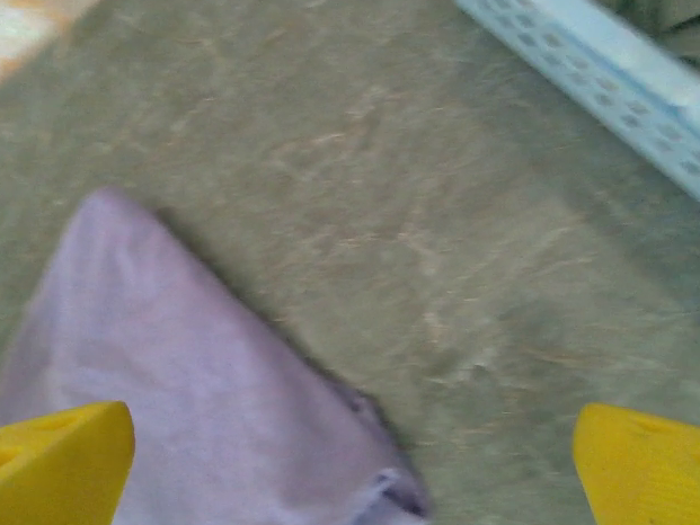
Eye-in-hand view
Given 40 centimeters, is the spot at [375, 232] nearer the camera than that?
=> Yes
Would the spot at [375, 381] be more than 42 centimeters from the camera in this shot?
=> No
what depth is the spot at [357, 480] at
=> 20.9 centimeters
How far away from the viewer does the spot at [34, 515] sit?
=> 6.7 centimeters
The spot at [688, 257] — depth?
=> 18.5 centimeters
